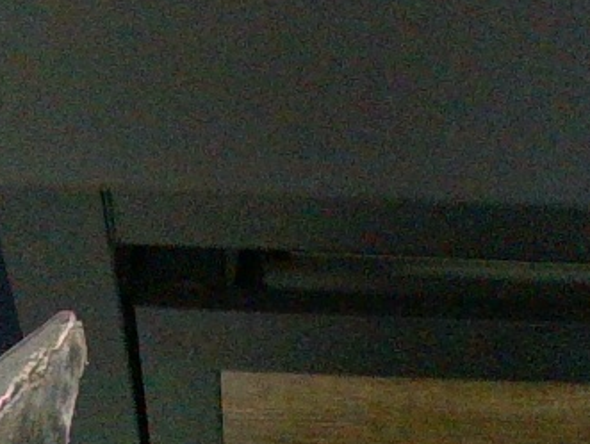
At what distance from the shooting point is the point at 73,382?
0.317 feet

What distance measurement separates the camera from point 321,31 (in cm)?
16.3

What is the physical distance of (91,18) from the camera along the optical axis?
0.162 meters

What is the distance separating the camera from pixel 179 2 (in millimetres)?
160

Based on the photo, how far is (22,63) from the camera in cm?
16.8

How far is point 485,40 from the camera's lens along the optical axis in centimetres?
16.3

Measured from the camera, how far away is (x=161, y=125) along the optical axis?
175 millimetres

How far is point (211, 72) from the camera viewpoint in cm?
16.8

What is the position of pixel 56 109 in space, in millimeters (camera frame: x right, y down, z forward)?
(-59, -28, 174)

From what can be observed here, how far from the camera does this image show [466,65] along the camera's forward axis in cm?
16.6
